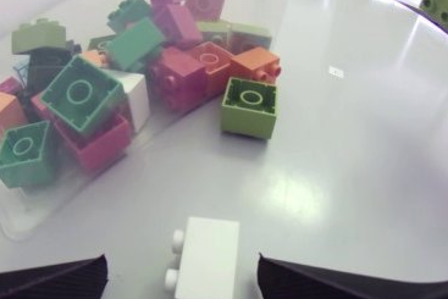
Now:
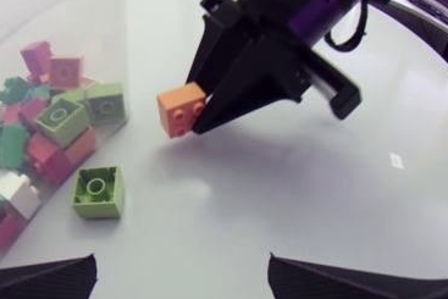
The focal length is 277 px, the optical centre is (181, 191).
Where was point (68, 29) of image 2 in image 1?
out of view
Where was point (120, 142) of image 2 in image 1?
hidden
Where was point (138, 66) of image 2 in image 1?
hidden
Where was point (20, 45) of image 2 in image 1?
out of view
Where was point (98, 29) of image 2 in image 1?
out of view
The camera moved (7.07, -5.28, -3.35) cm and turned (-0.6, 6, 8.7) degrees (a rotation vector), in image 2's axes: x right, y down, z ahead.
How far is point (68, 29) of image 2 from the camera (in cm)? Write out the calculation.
Same point in image 1: out of view, so can't triangulate
Depth ≈ 13.8 cm
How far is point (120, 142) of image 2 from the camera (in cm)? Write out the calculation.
Same point in image 1: hidden, so can't triangulate
Depth ≈ 23.8 cm
